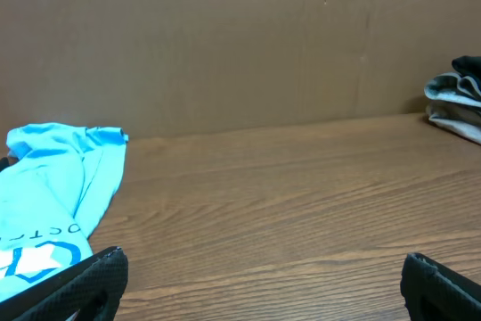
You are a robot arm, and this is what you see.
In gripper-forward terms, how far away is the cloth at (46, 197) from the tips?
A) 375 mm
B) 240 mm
B)

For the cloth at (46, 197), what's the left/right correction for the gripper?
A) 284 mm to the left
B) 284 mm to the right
A)

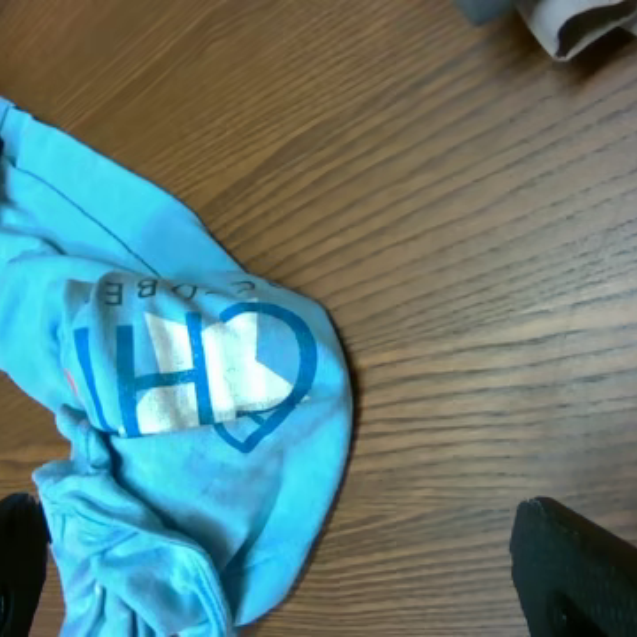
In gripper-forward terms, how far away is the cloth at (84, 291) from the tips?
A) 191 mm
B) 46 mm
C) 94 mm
A)

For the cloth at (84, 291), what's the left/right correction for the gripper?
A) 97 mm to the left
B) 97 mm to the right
A)

